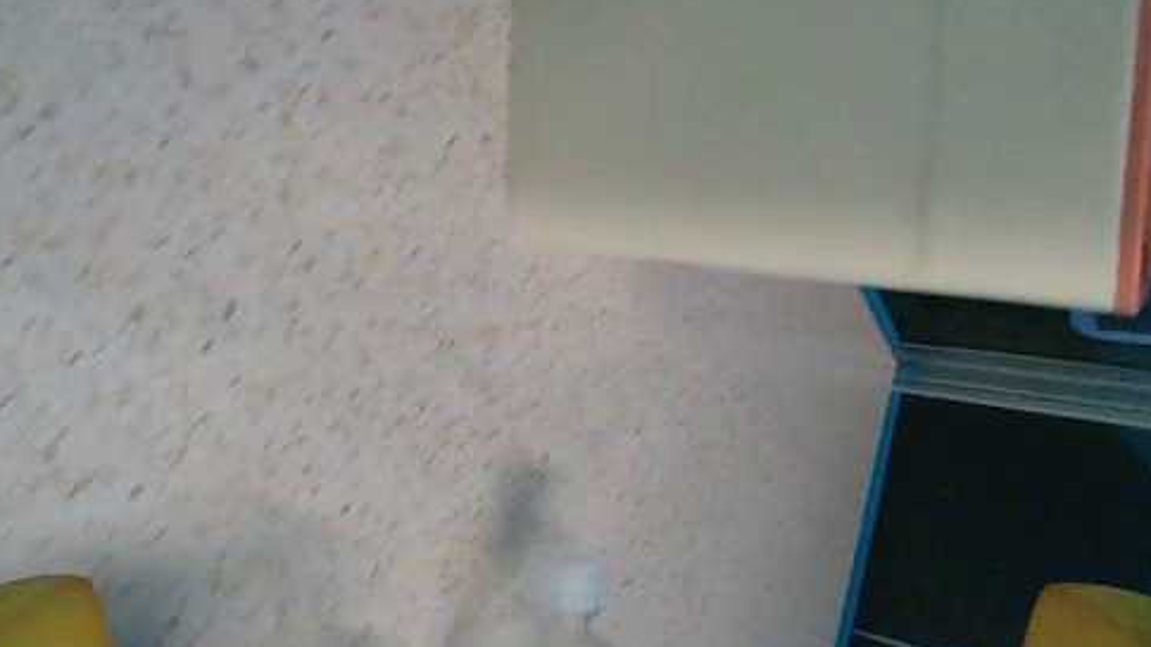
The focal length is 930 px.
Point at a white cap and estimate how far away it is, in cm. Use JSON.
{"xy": [562, 579], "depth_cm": 33.3}
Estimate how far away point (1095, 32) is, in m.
0.227
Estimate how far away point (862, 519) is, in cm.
82.6
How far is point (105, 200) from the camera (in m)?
0.218
